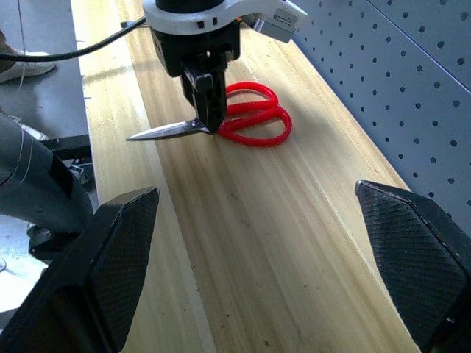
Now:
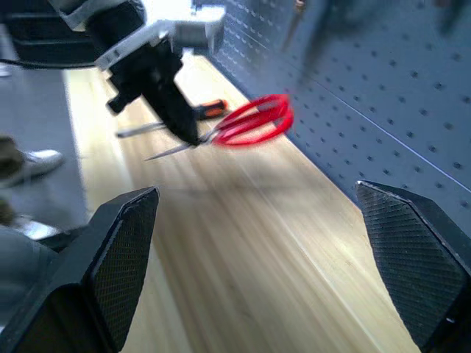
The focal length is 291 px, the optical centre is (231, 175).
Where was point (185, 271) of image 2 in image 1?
[183, 173]
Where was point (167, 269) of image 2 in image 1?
[164, 168]
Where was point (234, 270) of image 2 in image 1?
[234, 180]
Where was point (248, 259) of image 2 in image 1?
[250, 172]
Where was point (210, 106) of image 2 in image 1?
hidden
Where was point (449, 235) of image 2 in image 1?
on the gripper
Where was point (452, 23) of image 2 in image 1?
out of view
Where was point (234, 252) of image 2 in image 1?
[236, 164]
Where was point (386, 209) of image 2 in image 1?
on the gripper
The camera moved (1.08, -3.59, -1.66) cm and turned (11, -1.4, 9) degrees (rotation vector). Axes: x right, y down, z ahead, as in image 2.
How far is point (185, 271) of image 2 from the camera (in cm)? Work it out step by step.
Match in image 1: (183, 173)
Lens distortion: small
Corrected for the turn = (183, 173) rotated by (-11, 1.4, -9) degrees = (194, 236)
Shift in y = 236 - 271 = -35 px
Pixels from centre = 236 - 175 = 61 px
Depth = (focal length * move down - pixels from centre * move ahead) / shift = (291 * (-3.59) - 61 * (-1.66)) / (-35) = (-1044.69 - (-101.26)) / (-35) = -943.43 / (-35) = 27.0 cm
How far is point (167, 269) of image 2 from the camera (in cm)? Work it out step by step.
Match in image 1: (164, 168)
Lens distortion: small
Corrected for the turn = (164, 168) rotated by (-11, 1.4, -9) degrees = (175, 234)
Shift in y = 234 - 269 = -35 px
Pixels from centre = 234 - 175 = 59 px
Depth = (focal length * move down - pixels from centre * move ahead) / shift = (291 * (-3.59) - 59 * (-1.66)) / (-35) = (-1044.69 - (-97.94)) / (-35) = -946.75 / (-35) = 27.1 cm
